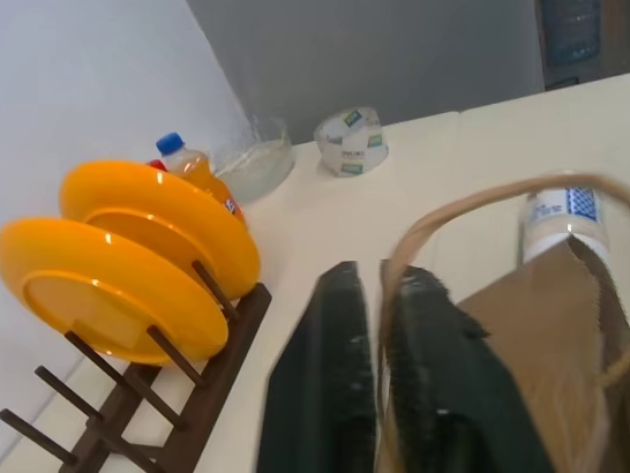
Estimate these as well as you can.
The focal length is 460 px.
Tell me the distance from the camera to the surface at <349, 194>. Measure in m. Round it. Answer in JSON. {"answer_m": 0.58}
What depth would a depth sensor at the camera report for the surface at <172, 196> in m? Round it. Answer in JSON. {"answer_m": 0.35}
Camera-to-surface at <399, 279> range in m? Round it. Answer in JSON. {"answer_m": 0.09}
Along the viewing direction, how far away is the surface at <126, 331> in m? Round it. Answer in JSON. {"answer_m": 0.36}
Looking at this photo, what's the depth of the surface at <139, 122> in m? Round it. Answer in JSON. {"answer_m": 0.65}
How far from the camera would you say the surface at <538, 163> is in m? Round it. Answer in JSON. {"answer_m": 0.46}
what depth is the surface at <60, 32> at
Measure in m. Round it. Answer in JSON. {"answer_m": 0.56}
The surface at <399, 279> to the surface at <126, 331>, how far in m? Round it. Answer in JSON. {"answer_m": 0.33}
